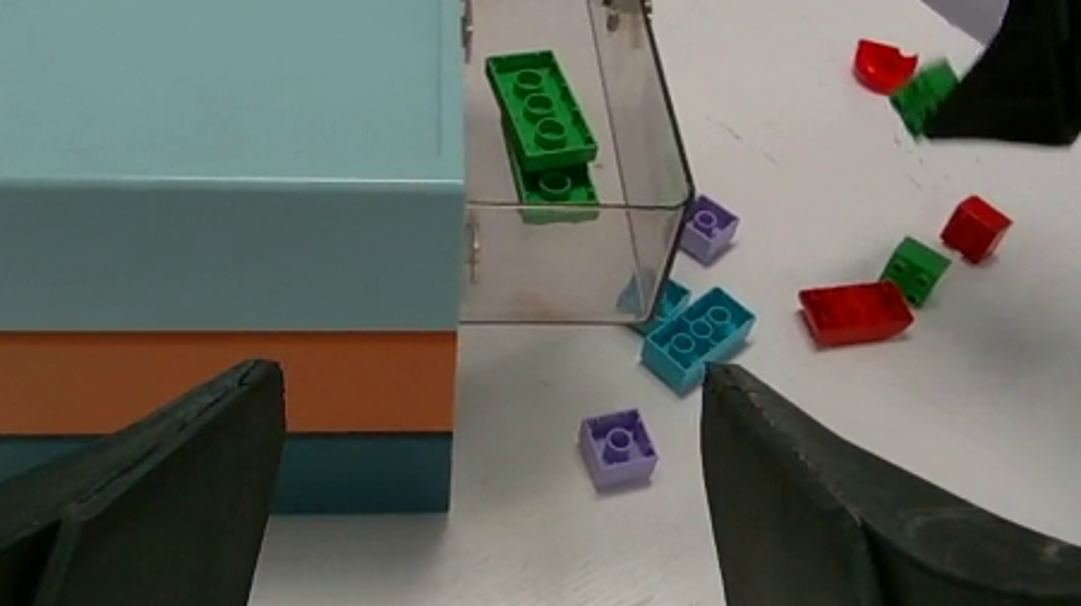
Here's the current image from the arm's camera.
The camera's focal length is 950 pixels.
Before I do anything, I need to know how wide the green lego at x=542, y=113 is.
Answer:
3.2 centimetres
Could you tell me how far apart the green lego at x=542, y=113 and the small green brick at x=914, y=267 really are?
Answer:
29.9 centimetres
